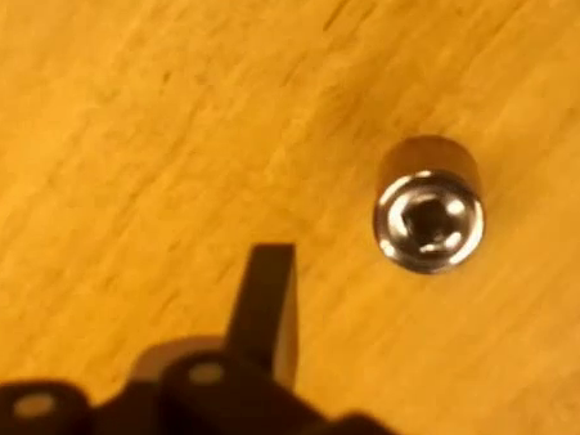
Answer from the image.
The small shiny metal cylinder @ (430, 218) is at a depth of 21.9 cm.
From the small shiny metal cylinder @ (430, 218) to the spot at (0, 83) it is 12.0 cm.
Measured point to point, the spot at (490, 246) and the spot at (252, 76) are 7.8 cm apart.
The estimated depth of the spot at (516, 417) from the camera is 26.9 cm.
